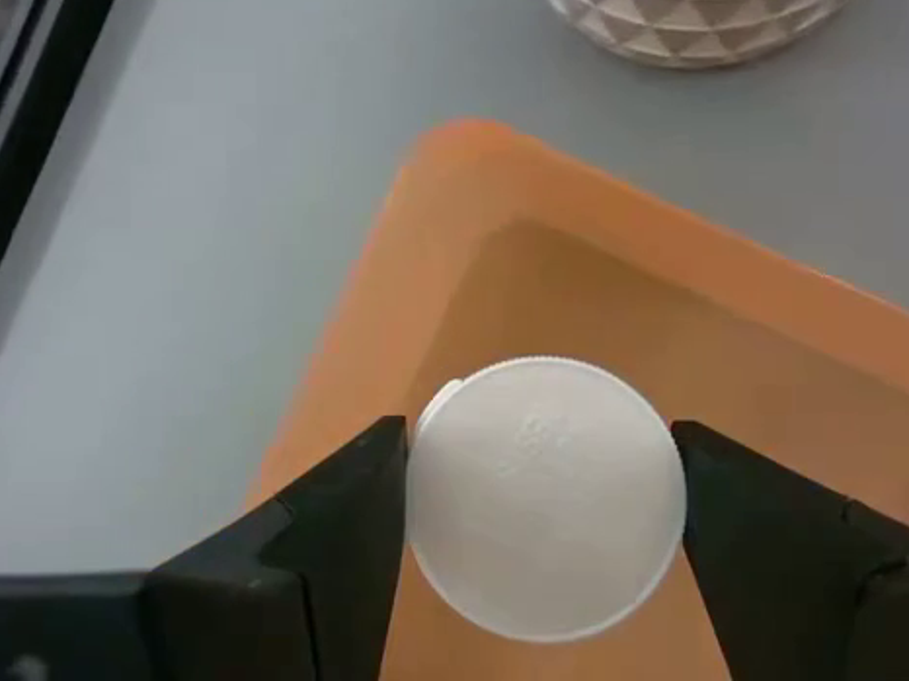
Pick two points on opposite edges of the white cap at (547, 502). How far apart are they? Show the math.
Real span ~ 4.3 cm
Edges: (547, 358), (547, 640)
Span in the image = 640 - 358 = 282 px
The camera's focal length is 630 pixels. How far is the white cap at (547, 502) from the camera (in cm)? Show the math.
Distance = focal length * real span / span in the image = 630 * 4.3 / 282 = 9.6 cm
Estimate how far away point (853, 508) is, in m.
0.073
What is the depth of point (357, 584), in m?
0.075
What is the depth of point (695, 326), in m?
0.207
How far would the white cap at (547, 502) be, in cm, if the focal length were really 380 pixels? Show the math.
Distance = focal length * real span / span in the image = 380 * 4.3 / 282 = 5.8 cm
